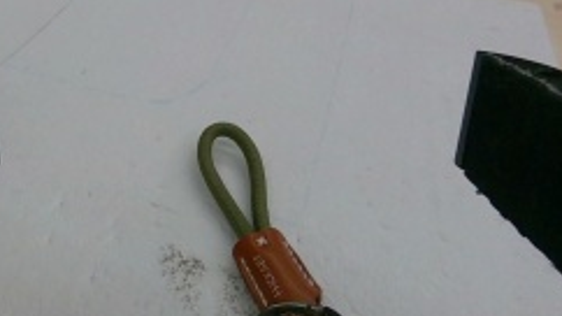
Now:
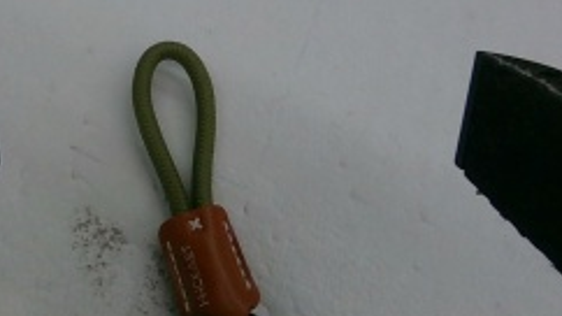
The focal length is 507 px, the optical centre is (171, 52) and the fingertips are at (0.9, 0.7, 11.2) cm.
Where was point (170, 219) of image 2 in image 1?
[240, 240]
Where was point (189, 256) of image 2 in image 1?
[260, 263]
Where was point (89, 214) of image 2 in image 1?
[173, 250]
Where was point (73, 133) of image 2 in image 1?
[152, 195]
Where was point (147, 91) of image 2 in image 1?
[209, 155]
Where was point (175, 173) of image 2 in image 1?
[238, 210]
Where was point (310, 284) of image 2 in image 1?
[361, 291]
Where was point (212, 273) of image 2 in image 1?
[281, 273]
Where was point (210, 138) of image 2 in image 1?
[262, 186]
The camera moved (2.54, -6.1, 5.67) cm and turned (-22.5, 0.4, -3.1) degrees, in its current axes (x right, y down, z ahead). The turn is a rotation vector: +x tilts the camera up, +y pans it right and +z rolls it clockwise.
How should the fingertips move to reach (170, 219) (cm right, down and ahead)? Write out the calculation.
Same point in image 1: (240, 240)
Lens distortion: small
Without the rotation = (240, 240) rotated by (22.5, -0.4, 3.1) degrees = (228, 36)
Parallax in y = 36 - 219 = -183 px
Pixels from centre = 36 - 52 = -16 px
Depth = (focal length * move down - pixels from centre * move ahead) / parallax = (507 * (-6.1) - (-16) * 5.67) / (-183) = (-3092.7 - (-90.72)) / (-183) = -3001.98 / (-183) = 16.4 cm
Right of the camera = (x - centre x) * depth / focal length = (170 - 171) * 16.4 / 507 = 0.0 cm
Down from the camera = (y - centre y) * depth / focal length = (219 - 52) * 16.4 / 507 = 5.4 cm
From the fingertips = (right, down, depth) - fingertips = (0.0, 5.4, 16.4) - (0.9, 0.7, 11.2) = (-0.9, 4.7, 5.2) cm
Would closing now pinch that exact spot? no
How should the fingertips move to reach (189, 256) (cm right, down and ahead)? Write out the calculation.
Same point in image 1: (260, 263)
Lens distortion: small
Without the rotation = (260, 263) rotated by (22.5, -0.4, 3.1) degrees = (244, 57)
Parallax in y = 57 - 256 = -199 px
Pixels from centre = 57 - 52 = 5 px
Depth = (focal length * move down - pixels from centre * move ahead) / parallax = (507 * (-6.1) - 5 * 5.67) / (-199) = (-3092.7 - 28.35) / (-199) = -3121.05 / (-199) = 15.7 cm
Right of the camera = (x - centre x) * depth / focal length = (189 - 171) * 15.7 / 507 = 0.6 cm
Down from the camera = (y - centre y) * depth / focal length = (256 - 52) * 15.7 / 507 = 6.3 cm
From the fingertips = (right, down, depth) - fingertips = (0.6, 6.3, 15.7) - (0.9, 0.7, 11.2) = (-0.3, 5.6, 4.5) cm
Would closing now pinch that exact spot? no
